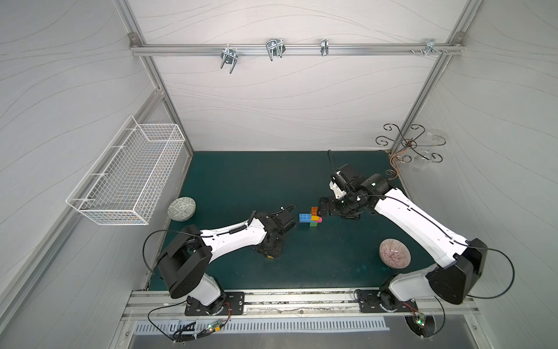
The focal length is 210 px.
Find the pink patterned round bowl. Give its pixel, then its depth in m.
(393, 253), 0.850 m
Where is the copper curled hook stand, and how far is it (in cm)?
(413, 142), 82.9 cm
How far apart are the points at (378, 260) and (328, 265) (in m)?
0.20
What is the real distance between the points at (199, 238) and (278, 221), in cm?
27.2
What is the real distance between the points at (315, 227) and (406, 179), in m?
0.61
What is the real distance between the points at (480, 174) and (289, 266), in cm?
75.1
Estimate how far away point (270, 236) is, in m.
0.61
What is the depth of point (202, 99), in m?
1.01
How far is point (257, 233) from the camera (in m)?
0.58
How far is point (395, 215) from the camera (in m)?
0.49
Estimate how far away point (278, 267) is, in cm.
83.4
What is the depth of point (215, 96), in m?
1.00
